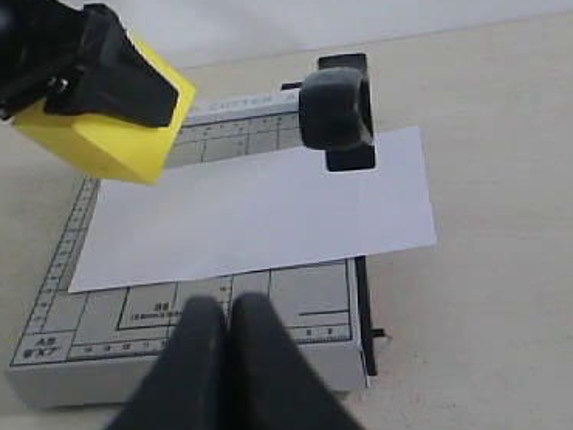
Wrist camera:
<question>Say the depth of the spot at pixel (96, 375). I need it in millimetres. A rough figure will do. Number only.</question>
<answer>387</answer>
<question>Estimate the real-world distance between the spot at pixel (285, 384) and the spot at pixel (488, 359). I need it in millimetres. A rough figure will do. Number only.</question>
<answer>320</answer>
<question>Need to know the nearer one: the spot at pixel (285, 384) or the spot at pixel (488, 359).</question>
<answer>spot at pixel (285, 384)</answer>
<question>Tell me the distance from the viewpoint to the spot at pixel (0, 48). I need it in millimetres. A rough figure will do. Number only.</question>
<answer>343</answer>
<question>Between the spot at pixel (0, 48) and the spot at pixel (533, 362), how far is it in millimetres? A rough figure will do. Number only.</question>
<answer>293</answer>
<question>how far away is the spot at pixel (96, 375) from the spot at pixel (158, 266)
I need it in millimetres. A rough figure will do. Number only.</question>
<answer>70</answer>
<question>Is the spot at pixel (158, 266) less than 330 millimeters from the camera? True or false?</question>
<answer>False.</answer>
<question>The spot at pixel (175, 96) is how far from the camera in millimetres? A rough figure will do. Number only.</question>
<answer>394</answer>
